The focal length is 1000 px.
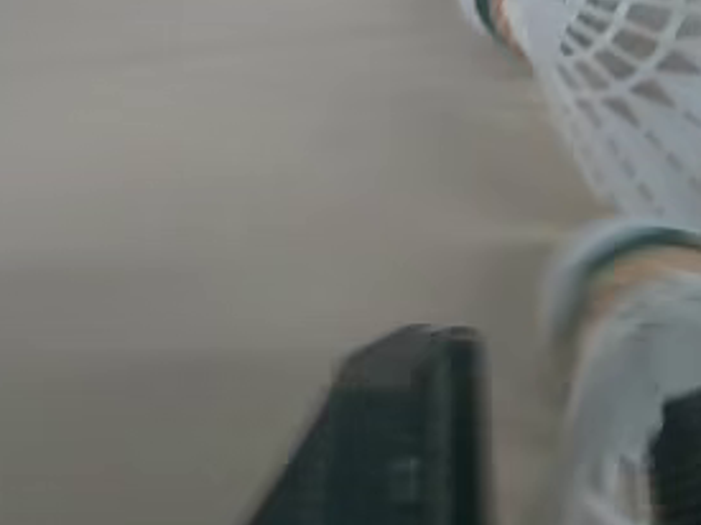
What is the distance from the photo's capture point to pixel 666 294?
0.388 feet

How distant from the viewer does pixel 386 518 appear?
6.5cm

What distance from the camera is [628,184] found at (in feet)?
0.54

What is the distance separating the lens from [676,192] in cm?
16.3

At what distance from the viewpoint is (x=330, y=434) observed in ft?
0.24

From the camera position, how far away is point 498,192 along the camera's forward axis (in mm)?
179

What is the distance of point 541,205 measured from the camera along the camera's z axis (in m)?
0.18

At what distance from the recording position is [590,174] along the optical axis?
6.66 inches

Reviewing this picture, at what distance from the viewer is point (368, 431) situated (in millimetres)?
74
